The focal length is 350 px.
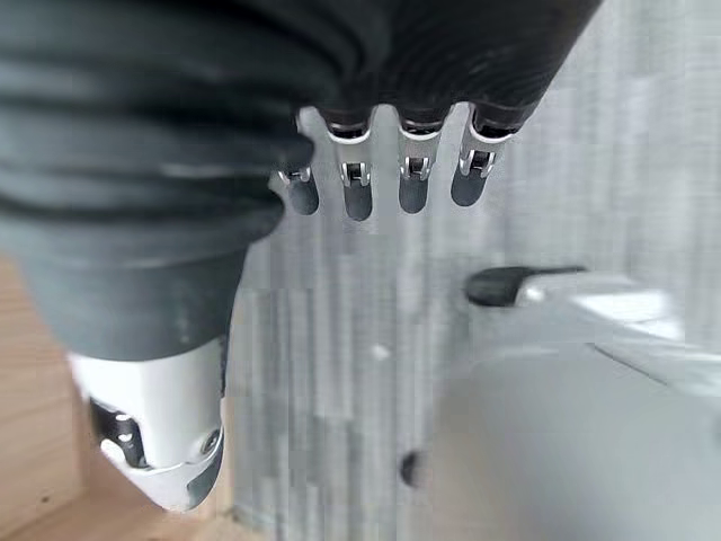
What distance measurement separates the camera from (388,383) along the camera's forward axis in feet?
2.138

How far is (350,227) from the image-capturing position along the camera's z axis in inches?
25.48

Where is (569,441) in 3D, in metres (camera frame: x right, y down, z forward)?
(0.073, 0.050, 0.115)

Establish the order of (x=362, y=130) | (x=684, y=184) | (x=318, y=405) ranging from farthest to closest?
(x=318, y=405), (x=684, y=184), (x=362, y=130)

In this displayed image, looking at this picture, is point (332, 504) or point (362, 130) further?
point (332, 504)

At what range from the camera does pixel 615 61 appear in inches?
20.21

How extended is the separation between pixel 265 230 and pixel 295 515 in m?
0.816

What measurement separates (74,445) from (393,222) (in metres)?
0.798

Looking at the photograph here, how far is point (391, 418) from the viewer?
0.656 meters

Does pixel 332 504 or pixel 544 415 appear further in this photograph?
pixel 332 504

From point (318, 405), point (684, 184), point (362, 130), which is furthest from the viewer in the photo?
point (318, 405)

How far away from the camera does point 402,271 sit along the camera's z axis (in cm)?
62.7

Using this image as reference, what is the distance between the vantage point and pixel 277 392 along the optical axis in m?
0.718

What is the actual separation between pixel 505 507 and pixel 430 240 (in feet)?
1.736

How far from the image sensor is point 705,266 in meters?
0.505

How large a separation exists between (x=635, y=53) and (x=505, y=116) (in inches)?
24.16

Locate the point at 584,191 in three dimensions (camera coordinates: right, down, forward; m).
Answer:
(0.362, -0.143, 0.537)

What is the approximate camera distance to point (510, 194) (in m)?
0.565

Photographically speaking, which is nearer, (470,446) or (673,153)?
(470,446)

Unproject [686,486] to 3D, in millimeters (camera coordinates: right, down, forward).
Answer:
(97, 57, 98)

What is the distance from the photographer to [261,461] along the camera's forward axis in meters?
0.738

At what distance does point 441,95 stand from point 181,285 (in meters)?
0.065

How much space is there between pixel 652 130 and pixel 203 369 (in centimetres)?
68.5
